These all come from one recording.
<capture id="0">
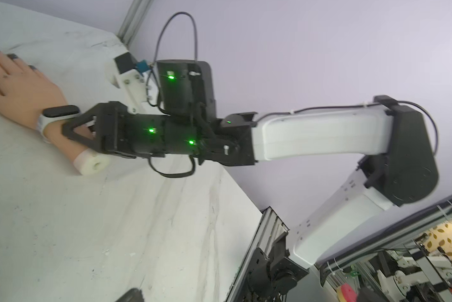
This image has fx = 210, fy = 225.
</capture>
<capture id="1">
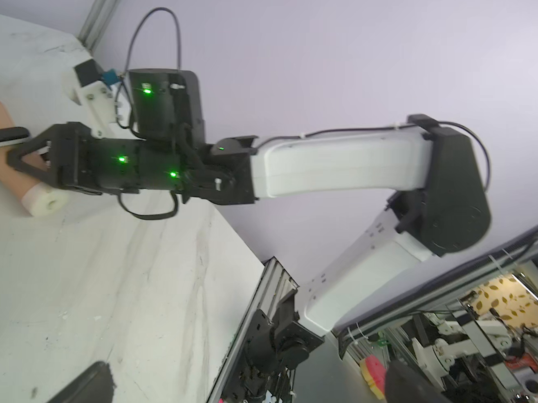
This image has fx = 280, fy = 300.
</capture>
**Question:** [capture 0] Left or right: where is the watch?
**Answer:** left

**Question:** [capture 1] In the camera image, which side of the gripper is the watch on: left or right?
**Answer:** left

